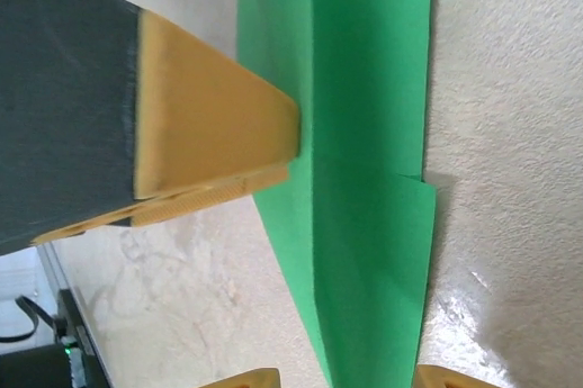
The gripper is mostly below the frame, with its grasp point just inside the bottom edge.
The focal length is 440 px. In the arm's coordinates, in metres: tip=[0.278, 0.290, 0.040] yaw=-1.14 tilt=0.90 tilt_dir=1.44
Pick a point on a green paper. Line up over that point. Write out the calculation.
Green paper: pixel (333, 32)
Where the gripper would land: (432, 355)
Offset right in the image: about -0.026 m
Offset up in the image: about 0.087 m
Image right, in the arm's axes = (cos(yaw), sin(yaw)) = (cos(-1.14), sin(-1.14)) = (0.418, -0.909)
Image up, in the arm's axes = (-sin(yaw), cos(yaw)) = (0.909, 0.418)
Move = offset right * image right + offset up * image up = -0.026 * (0.418, -0.909) + 0.087 * (0.909, 0.418) = (0.068, 0.060) m
Target = tip + move = (0.278, 0.290) + (0.068, 0.060) = (0.346, 0.350) m
Length of the move = sqrt(0.068^2 + 0.060^2) = 0.091 m
Lined up already (within 0.02 m)? 0.091 >= 0.02, so no
